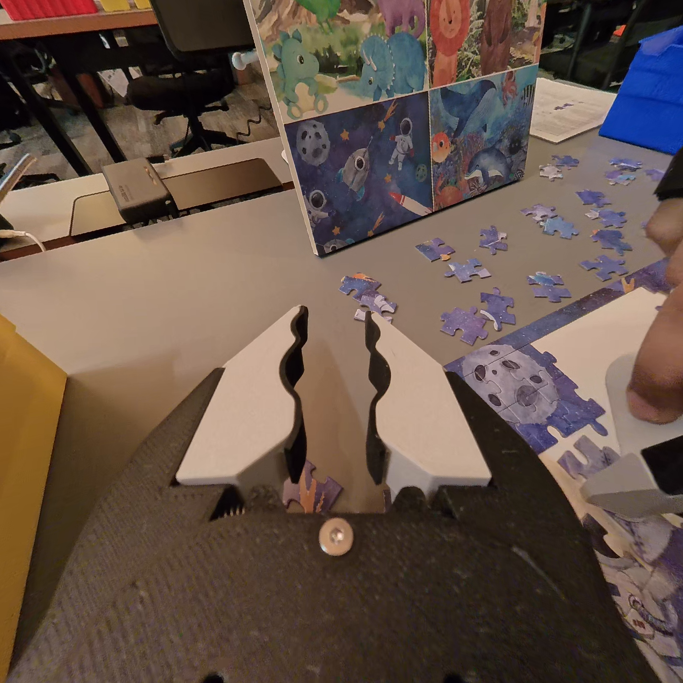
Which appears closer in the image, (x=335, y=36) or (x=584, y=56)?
(x=335, y=36)

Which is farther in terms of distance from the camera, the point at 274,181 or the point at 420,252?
the point at 274,181

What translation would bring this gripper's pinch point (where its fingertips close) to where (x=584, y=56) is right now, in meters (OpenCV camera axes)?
(1.342, -1.559, 1.427)

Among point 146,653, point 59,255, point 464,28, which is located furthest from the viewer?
point 59,255

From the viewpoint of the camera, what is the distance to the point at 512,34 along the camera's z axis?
28.4cm

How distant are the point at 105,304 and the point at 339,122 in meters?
0.265

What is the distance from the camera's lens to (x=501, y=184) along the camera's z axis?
0.360m

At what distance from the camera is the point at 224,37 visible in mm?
210

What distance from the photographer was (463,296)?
25.7 cm

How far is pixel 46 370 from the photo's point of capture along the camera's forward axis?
0.196 m

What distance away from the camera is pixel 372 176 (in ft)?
0.920

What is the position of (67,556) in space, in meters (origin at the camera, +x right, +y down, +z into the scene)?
(-0.146, 0.114, 0.152)

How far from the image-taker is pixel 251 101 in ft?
9.184

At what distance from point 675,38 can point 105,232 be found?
2.689 ft

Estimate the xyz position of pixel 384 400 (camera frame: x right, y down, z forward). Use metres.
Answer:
(0.013, 0.017, 0.083)

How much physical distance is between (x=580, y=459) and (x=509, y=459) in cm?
15.6

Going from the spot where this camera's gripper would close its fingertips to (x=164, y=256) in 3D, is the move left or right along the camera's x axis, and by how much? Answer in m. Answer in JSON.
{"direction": "left", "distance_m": 0.186}

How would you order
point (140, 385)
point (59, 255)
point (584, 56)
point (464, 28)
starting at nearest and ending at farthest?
point (140, 385), point (464, 28), point (59, 255), point (584, 56)

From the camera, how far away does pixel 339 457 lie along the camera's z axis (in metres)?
0.179

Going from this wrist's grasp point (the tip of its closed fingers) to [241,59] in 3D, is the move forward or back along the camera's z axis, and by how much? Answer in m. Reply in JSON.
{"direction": "forward", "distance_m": 0.077}

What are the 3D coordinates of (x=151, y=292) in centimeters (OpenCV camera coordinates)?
(-17.9, -4.6, 27.0)

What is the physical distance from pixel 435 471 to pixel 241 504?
4.5cm

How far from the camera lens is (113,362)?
225 mm

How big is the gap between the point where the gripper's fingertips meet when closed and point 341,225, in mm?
168

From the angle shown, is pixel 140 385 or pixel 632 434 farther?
pixel 140 385

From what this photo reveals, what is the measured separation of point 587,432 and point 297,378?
197 millimetres

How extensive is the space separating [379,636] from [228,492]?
0.038 m
